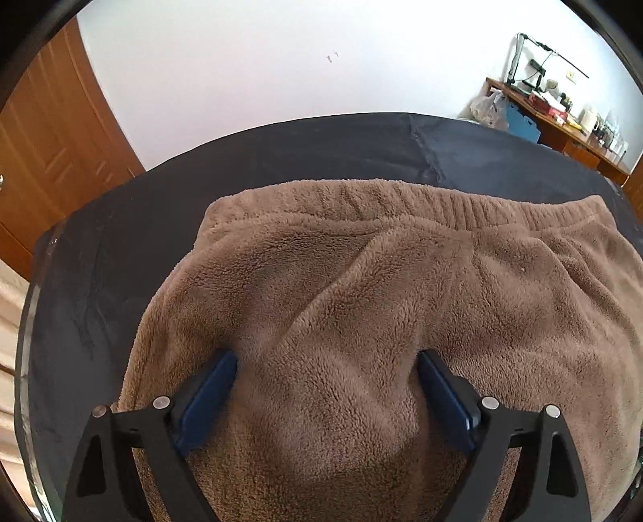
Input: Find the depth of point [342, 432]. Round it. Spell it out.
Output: Three inches.
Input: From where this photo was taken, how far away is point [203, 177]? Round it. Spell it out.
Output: Eleven inches.
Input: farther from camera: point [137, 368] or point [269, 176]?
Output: Point [269, 176].
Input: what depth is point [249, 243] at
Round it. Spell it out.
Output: Four inches.
